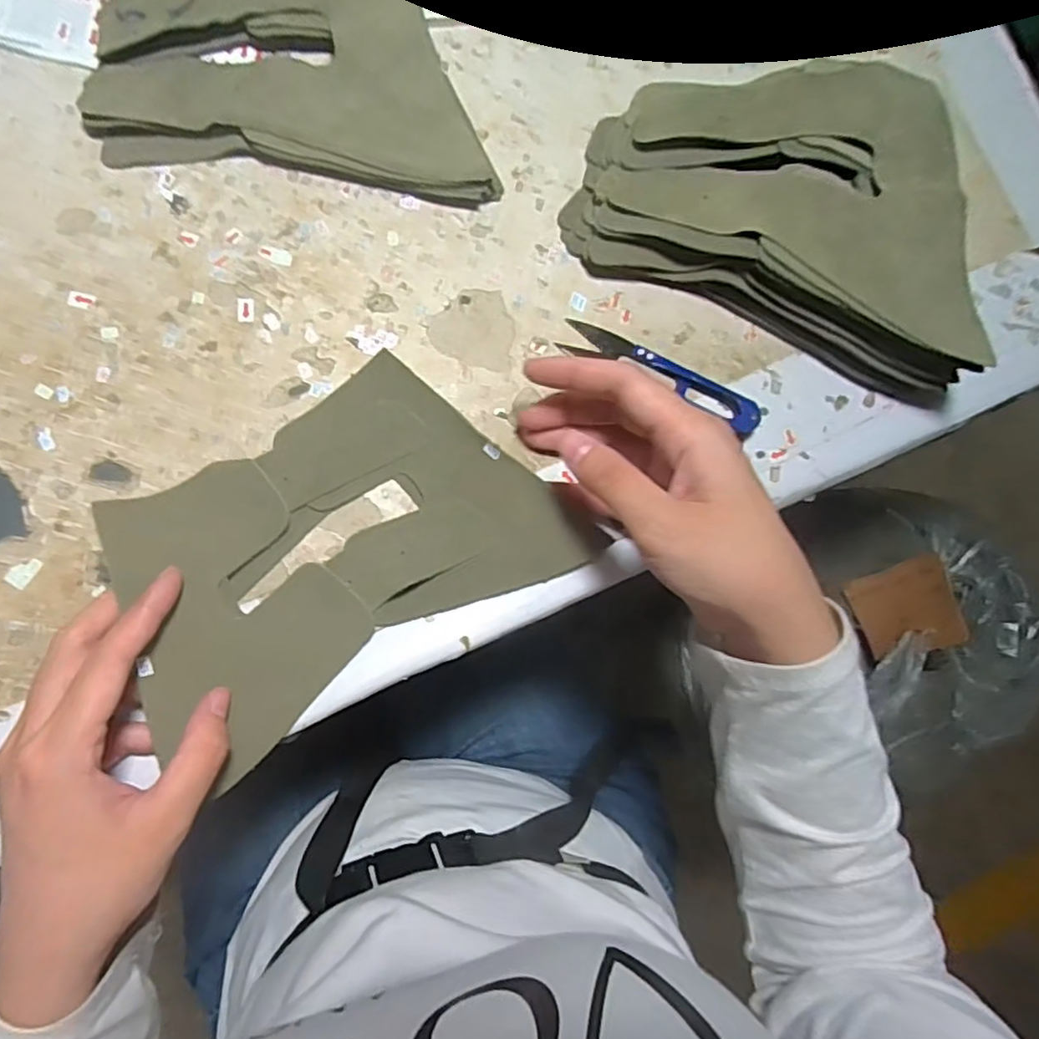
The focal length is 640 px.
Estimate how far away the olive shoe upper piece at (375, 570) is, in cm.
28.6
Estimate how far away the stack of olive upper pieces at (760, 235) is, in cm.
31.1
